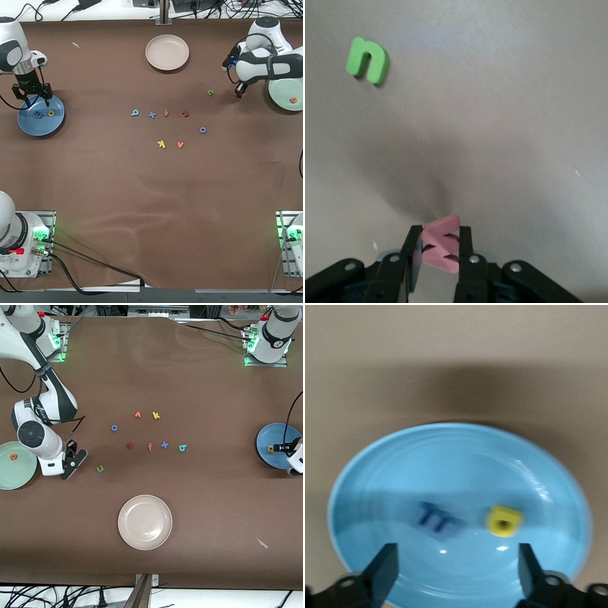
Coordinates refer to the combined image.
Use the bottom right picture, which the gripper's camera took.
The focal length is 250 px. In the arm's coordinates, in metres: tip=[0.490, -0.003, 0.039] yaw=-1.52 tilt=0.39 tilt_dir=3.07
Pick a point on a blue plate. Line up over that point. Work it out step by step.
Blue plate: at (395, 470)
Where the gripper would land: (463, 511)
Offset right in the image: about -0.049 m
Offset up in the image: about 0.040 m
Image right, in the arm's axes = (cos(yaw), sin(yaw)) = (cos(-1.52), sin(-1.52)) = (0.051, -0.999)
Image up, in the arm's axes = (-sin(yaw), cos(yaw)) = (0.999, 0.051)
Move = offset right * image right + offset up * image up = -0.049 * (0.051, -0.999) + 0.040 * (0.999, 0.051) = (0.037, 0.051) m
Target = tip + move = (0.490, -0.003) + (0.037, 0.051) = (0.527, 0.048) m
Distance to move = sqrt(0.037^2 + 0.051^2) = 0.063 m
Lined up before the move (within 0.02 m)? 0.063 >= 0.02, so no
